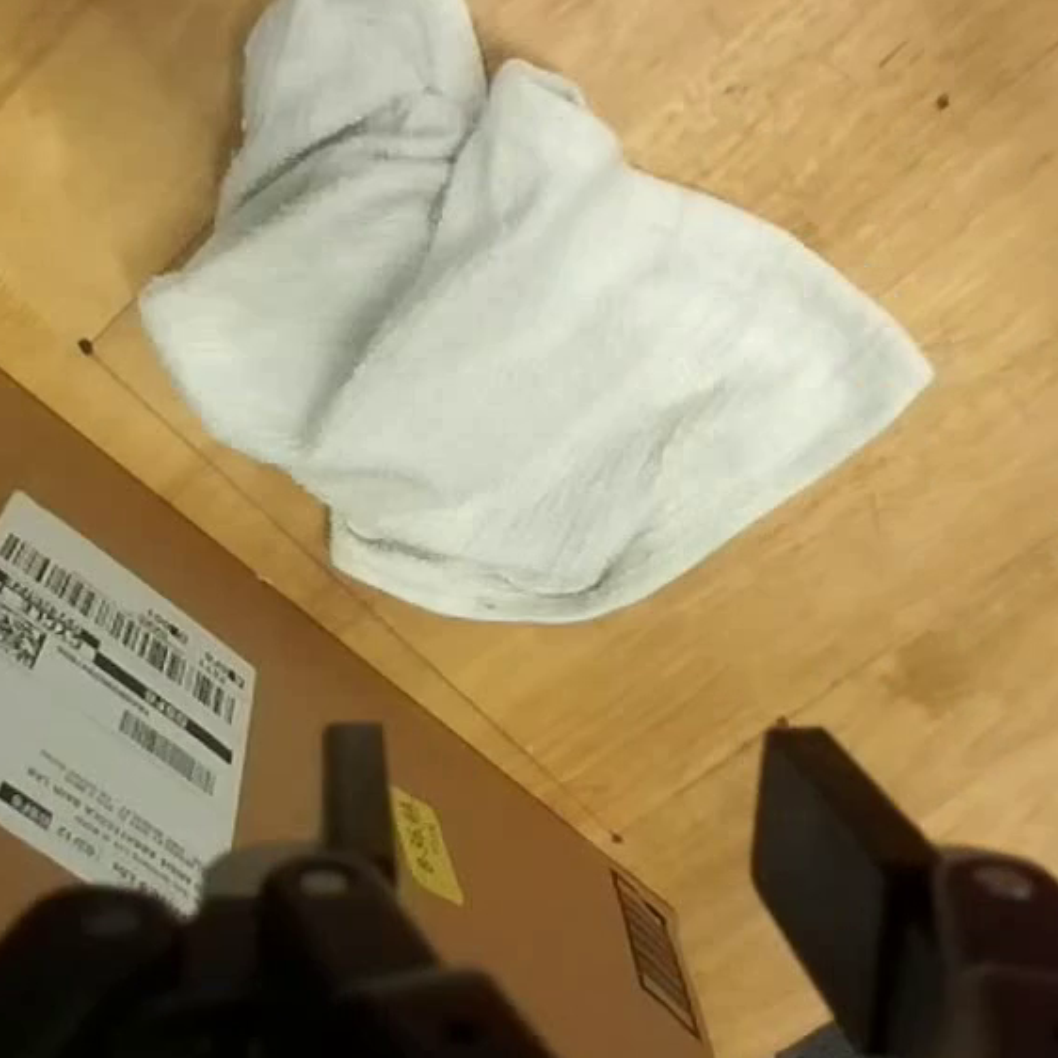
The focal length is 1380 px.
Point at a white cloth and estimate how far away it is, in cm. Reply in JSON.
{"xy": [535, 356], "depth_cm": 48.1}
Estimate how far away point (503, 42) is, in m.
0.46
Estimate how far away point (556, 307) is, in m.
0.47
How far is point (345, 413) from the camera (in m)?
0.48
